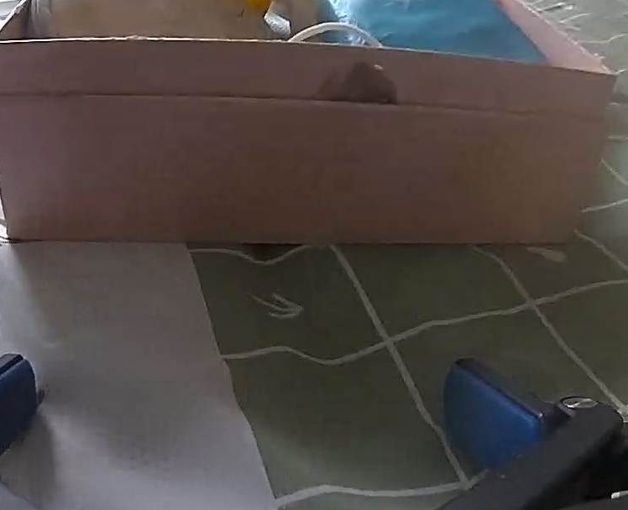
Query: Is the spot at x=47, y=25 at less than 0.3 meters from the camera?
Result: Yes
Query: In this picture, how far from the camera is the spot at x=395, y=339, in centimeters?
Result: 17.0 centimeters from the camera.
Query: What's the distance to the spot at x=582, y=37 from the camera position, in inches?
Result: Approximately 17.0 inches.
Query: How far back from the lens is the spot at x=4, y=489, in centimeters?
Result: Approximately 6.4 centimeters.
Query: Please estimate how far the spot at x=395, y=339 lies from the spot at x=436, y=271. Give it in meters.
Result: Around 0.034 meters, point to point.
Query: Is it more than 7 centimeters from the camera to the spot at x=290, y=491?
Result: Yes
